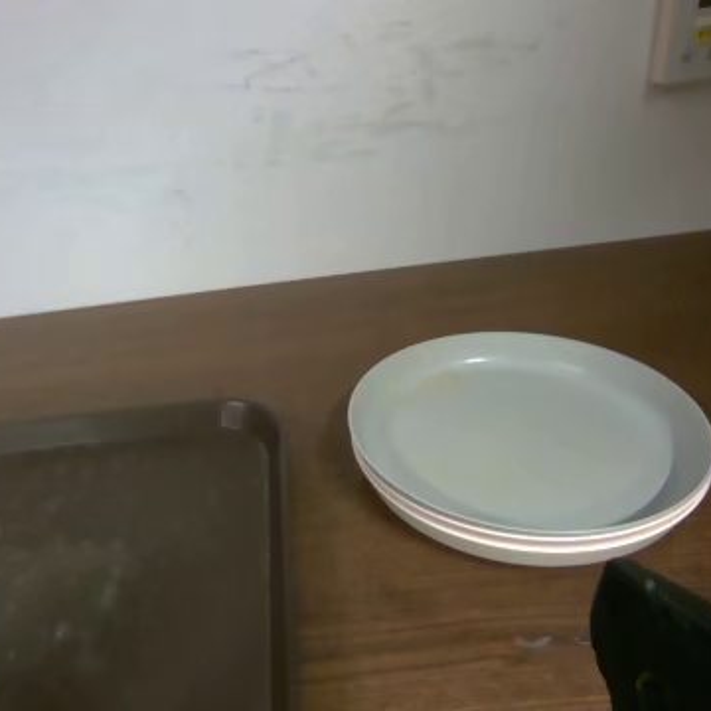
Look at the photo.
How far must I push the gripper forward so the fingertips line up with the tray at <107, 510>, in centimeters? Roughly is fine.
approximately 22 cm
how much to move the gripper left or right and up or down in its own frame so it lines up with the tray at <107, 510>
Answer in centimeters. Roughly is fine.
left: 10 cm, down: 16 cm
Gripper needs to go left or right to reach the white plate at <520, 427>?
right
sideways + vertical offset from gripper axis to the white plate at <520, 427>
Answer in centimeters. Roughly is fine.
right: 14 cm, down: 13 cm
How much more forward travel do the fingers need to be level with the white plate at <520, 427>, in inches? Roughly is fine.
approximately 10 in
